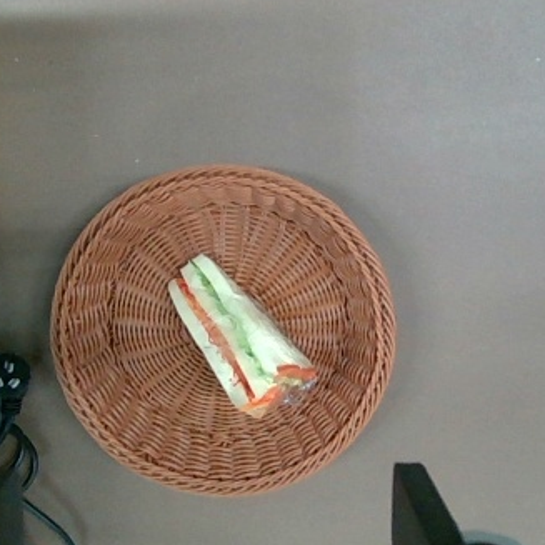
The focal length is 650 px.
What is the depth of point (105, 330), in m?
0.59
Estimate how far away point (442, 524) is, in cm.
12.0
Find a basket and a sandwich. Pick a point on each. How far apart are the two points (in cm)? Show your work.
Basket: pixel (120, 402), depth ≈ 58.4 cm
Sandwich: pixel (240, 359), depth ≈ 50.1 cm
Gap across the image ≈ 12.9 cm
Depth gap = 58.4 - 50.1 = 8.3 cm
Distance = √(gap across the image² + depth gap²) = √(12.9² + 8.3²) = 15.3 cm
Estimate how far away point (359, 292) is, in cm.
56.6
